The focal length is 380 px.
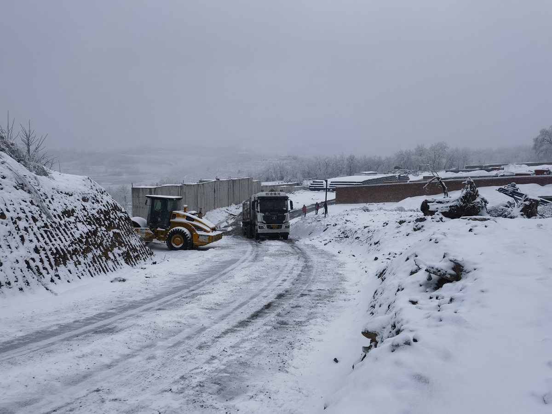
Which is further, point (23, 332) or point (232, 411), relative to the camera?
point (23, 332)

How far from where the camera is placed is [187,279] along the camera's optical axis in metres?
11.8

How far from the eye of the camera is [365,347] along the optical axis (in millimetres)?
5840

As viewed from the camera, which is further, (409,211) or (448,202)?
(409,211)

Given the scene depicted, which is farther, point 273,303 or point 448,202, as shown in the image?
point 448,202

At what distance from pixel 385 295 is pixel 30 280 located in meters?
8.37

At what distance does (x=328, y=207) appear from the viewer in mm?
43031

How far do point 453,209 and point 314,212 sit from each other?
25654 mm

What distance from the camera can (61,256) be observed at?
10.3 m

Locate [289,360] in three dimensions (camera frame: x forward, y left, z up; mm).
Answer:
(6109, -212, -2492)

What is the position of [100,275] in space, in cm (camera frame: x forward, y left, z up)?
(1120, 522, -203)

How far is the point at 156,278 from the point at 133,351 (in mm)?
5535

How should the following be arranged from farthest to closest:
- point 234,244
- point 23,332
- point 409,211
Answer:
1. point 409,211
2. point 234,244
3. point 23,332

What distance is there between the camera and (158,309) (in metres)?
8.64

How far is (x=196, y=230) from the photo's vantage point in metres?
18.3

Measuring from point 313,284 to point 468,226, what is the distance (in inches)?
183

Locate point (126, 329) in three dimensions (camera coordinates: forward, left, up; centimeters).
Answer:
(727, 287, -236)

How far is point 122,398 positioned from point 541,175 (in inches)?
1930

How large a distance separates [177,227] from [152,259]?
3822 mm

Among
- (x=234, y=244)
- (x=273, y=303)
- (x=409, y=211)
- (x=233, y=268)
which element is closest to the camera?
(x=273, y=303)

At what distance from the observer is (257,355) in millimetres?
6281

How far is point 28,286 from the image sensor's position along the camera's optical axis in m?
9.01

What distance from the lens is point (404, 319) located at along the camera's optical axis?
5641mm
